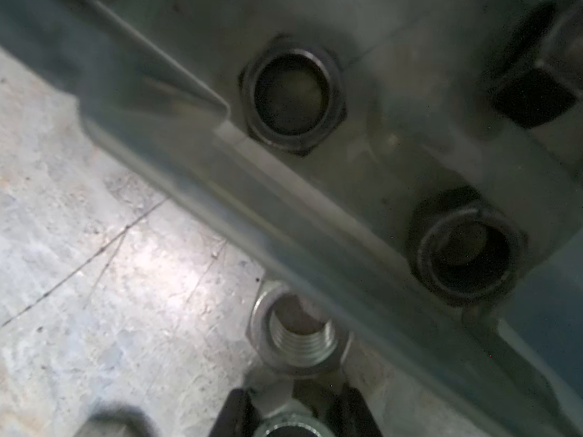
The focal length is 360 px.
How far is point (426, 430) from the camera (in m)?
0.097
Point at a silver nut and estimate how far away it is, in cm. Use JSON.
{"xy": [301, 343], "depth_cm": 8.9}
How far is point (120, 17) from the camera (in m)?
0.082
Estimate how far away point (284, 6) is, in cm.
8.1
